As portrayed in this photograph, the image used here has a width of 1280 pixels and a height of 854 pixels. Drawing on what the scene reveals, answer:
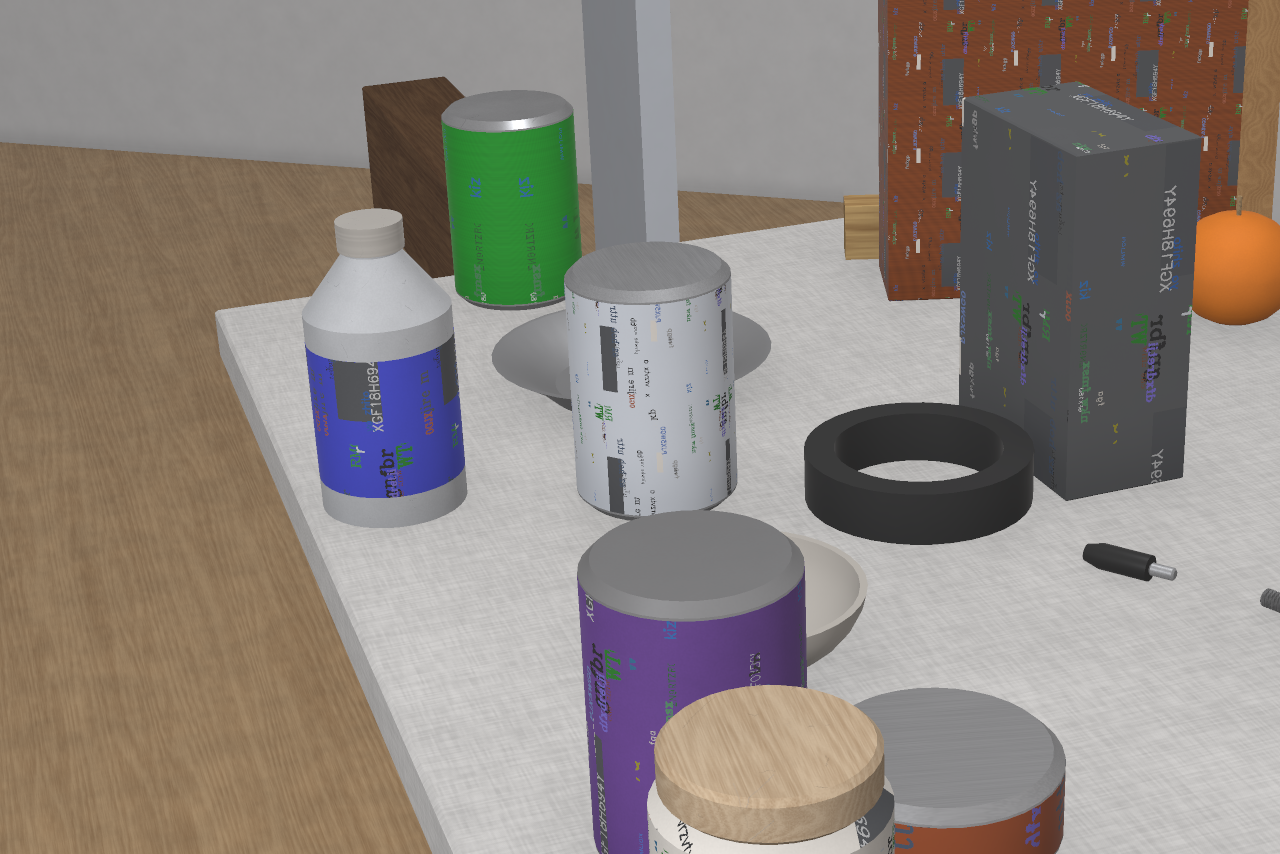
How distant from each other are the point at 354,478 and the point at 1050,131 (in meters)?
0.34

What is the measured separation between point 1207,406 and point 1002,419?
0.13 meters

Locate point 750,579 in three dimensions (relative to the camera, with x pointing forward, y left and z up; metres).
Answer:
(0.708, -0.035, -0.048)

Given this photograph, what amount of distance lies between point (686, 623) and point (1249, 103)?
2.52 metres

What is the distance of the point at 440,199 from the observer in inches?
153.25

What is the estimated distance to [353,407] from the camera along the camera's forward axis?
98.8 cm

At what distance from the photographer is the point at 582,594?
71.9 centimetres

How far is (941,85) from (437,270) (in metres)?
2.87

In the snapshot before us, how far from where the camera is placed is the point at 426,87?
4.43 m

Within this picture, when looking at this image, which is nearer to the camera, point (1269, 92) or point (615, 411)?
point (615, 411)

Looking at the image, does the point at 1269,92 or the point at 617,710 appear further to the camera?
the point at 1269,92

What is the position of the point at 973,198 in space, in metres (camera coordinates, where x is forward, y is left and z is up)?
(1.038, -0.155, 0.106)

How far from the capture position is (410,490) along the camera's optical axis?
100.5cm

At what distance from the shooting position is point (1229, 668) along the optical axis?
2.824 feet

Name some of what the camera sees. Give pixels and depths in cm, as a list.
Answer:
- bottle (383, 381): 98.2 cm

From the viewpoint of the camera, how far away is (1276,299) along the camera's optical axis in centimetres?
116.7

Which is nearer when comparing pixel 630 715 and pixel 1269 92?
pixel 630 715

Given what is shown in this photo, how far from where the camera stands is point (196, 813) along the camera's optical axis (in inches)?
98.90
